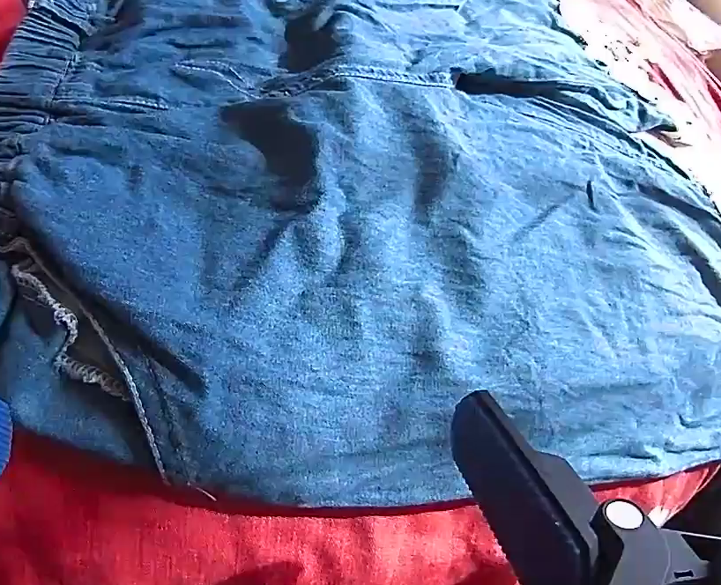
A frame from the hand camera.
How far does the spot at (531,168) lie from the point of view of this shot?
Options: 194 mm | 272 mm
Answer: 272 mm
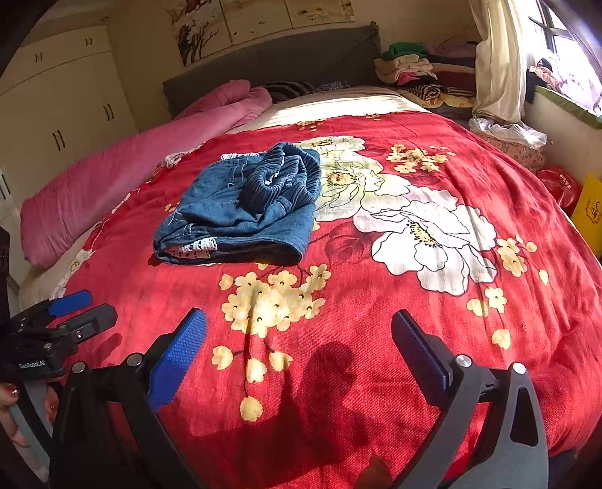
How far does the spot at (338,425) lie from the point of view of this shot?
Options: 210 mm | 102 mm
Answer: 102 mm
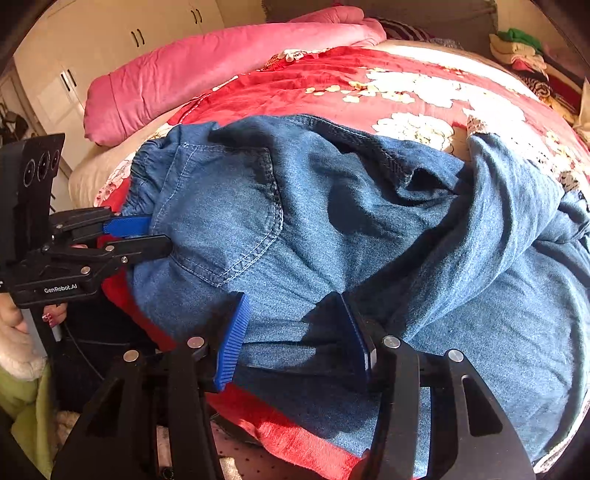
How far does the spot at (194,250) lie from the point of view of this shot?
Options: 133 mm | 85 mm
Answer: 133 mm
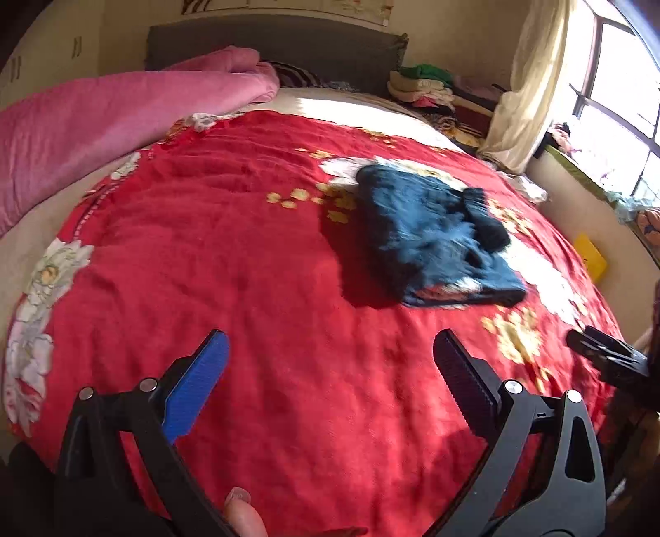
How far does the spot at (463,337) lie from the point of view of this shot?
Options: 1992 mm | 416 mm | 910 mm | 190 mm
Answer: 190 mm
